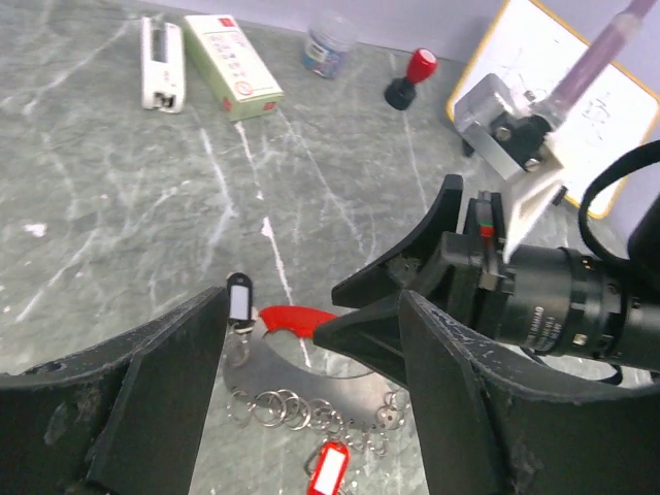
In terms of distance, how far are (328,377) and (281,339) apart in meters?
0.051

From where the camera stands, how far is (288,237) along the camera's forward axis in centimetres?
38.3

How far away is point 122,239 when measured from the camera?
0.317 metres

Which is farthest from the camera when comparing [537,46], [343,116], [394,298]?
[537,46]

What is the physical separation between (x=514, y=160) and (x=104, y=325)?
0.279m

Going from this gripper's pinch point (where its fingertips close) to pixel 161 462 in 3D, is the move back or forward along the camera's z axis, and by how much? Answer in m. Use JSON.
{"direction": "back", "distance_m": 0.057}

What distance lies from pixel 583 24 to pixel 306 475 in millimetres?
833

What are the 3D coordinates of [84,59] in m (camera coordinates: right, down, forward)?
(-0.231, -0.180, 0.377)

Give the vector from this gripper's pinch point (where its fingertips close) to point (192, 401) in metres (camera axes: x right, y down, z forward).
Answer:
(-0.039, 0.024, -0.037)

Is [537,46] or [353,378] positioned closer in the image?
[353,378]

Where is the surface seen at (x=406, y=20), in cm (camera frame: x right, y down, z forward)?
(11.8, -35.0, 60.9)

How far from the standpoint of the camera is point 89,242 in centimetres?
30.5

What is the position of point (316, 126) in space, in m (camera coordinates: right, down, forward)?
(-0.015, -0.144, 0.469)

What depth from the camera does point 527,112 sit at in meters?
0.161

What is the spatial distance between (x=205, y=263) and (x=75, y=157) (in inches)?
5.46

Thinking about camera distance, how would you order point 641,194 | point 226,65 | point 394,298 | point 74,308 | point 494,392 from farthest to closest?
point 641,194
point 226,65
point 74,308
point 394,298
point 494,392

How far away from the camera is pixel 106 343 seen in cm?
9.1

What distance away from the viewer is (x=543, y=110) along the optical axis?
157 mm

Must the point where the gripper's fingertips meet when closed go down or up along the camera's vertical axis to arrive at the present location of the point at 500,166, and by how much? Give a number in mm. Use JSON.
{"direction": "up", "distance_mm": 55}

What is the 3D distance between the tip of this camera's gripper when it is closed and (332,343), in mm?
110

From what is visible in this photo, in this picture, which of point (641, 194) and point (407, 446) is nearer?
point (407, 446)

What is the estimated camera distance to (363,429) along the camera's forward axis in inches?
12.93

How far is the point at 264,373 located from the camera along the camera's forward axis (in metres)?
0.316

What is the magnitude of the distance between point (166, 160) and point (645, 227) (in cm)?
35.1

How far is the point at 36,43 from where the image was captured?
0.364 metres

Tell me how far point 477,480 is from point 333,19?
52.1cm

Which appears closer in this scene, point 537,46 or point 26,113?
point 26,113
